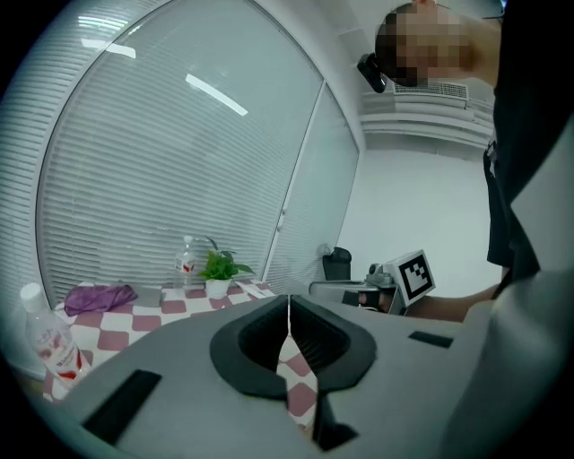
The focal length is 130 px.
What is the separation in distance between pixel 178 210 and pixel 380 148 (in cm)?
244.4

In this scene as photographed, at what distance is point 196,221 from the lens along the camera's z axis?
492mm

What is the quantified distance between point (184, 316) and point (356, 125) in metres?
2.340

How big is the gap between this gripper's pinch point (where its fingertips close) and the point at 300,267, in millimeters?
1107

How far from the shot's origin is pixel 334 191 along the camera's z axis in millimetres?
1323

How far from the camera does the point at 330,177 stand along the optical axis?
121.6 cm

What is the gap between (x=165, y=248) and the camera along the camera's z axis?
0.414 meters

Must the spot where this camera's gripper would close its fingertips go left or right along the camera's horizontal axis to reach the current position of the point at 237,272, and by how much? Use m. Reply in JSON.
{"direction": "left", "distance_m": 0.226}

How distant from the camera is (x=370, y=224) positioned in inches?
61.31

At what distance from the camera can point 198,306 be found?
0.394 metres

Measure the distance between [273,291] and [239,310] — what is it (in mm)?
993

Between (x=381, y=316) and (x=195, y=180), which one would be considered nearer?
(x=381, y=316)

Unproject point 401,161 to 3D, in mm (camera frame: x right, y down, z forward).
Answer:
(1590, -929, 1449)

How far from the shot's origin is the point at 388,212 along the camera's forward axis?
57.72 inches

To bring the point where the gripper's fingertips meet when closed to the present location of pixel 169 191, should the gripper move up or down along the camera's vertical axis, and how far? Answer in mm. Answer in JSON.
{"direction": "up", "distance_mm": 187}

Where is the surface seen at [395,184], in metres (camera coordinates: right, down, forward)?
(1.419, -0.580, 1.466)

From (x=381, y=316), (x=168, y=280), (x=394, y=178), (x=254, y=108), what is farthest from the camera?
(x=394, y=178)

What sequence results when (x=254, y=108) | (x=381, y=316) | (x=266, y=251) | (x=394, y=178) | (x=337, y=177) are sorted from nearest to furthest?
(x=381, y=316) → (x=254, y=108) → (x=266, y=251) → (x=337, y=177) → (x=394, y=178)

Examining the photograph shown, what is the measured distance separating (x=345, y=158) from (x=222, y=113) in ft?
4.558

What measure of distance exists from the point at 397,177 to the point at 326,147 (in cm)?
120.0

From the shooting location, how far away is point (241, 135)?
0.529m

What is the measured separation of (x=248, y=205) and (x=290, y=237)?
406mm

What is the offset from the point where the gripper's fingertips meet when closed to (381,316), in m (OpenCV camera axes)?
(0.047, -0.001, -0.048)

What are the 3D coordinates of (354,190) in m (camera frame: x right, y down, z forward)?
(0.929, -0.521, 1.725)

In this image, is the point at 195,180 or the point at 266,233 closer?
the point at 195,180

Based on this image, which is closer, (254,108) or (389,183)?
(254,108)

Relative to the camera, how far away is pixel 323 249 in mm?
1447
